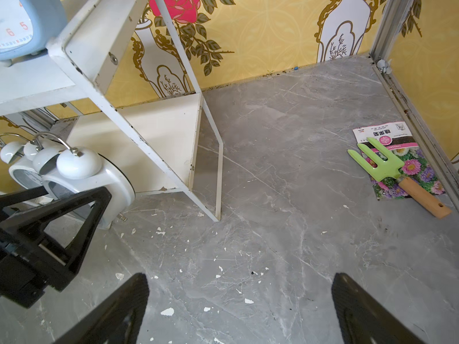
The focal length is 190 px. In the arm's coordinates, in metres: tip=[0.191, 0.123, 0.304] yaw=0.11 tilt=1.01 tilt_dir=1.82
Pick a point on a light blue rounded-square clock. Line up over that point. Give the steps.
Light blue rounded-square clock: at (33, 23)
Going straight down, the gripper lands at: (273, 292)
Error right in the image ≈ -0.170 m
Error up in the image ≈ 0.186 m
Image right, in the arm's axes = (cos(yaw), sin(yaw)) = (cos(0.11), sin(0.11)) = (0.994, 0.110)
Image up, in the arm's axes = (-sin(yaw), cos(yaw)) = (-0.110, 0.994)
Move = error right × image right + error up × image up = -0.170 × (0.994, 0.110) + 0.186 × (-0.110, 0.994) = (-0.189, 0.166) m
New position = tip + move = (0.191, 0.123) + (-0.189, 0.166) = (0.002, 0.289) m
Length of the move = √((-0.189)² + 0.166²) = 0.252 m
Lined up before moving (within 0.02 m)? 0.252 ≥ 0.02, so no
